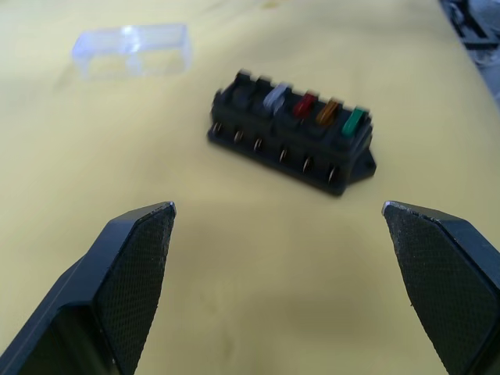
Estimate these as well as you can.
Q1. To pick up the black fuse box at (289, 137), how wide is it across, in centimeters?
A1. 5.1 cm

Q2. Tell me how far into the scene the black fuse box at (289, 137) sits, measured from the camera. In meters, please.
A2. 0.179 m

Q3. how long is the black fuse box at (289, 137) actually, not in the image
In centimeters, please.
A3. 10.4 cm

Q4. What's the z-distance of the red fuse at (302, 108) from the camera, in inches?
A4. 7.1 in

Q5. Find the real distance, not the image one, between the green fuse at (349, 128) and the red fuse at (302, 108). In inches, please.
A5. 1.2 in

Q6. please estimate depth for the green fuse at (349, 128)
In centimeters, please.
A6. 16.7 cm

